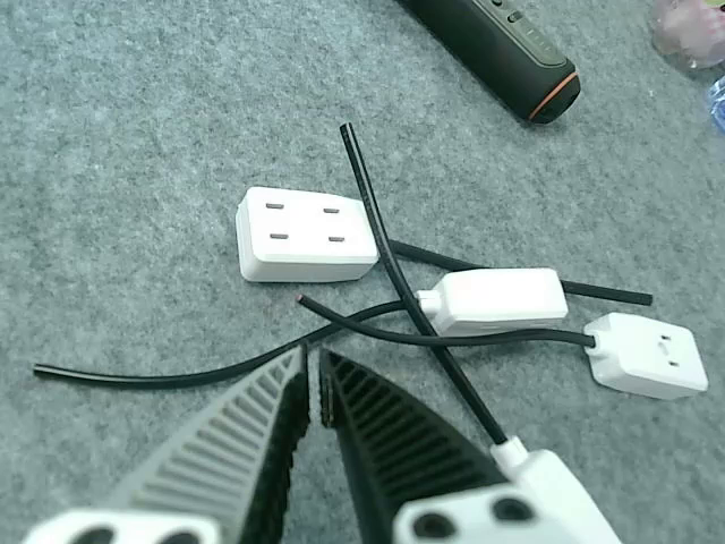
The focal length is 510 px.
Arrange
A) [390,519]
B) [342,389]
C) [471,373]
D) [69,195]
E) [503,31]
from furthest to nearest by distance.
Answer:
[503,31]
[471,373]
[69,195]
[342,389]
[390,519]

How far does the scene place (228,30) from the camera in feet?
0.756

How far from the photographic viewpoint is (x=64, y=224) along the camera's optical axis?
167 mm

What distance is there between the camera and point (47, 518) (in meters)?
0.133

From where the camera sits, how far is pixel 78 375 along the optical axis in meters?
0.148

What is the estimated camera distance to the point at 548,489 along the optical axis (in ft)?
0.521

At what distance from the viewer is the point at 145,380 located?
153 mm

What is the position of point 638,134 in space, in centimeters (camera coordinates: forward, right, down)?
(31.5, 17.1, -8.5)

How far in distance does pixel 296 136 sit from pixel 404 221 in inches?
2.32

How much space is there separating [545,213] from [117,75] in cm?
20.0

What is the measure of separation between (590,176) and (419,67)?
0.361 feet

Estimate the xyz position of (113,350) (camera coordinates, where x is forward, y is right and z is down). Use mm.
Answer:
(156, -75, 24)

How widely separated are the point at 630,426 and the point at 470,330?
3.52 inches

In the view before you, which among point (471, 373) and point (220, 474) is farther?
point (471, 373)

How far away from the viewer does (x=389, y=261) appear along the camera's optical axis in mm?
186

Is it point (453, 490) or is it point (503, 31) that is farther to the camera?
point (503, 31)

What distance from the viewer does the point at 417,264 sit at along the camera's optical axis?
0.693 ft

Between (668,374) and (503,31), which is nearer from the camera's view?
(668,374)

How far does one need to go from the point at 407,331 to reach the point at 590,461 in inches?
3.48

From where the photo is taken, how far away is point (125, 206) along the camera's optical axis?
6.99 inches

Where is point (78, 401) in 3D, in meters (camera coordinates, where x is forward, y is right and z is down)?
(0.147, -0.081, 0.037)

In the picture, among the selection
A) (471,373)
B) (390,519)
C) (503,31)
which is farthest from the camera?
(503,31)

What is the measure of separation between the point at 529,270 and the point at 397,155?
82 millimetres
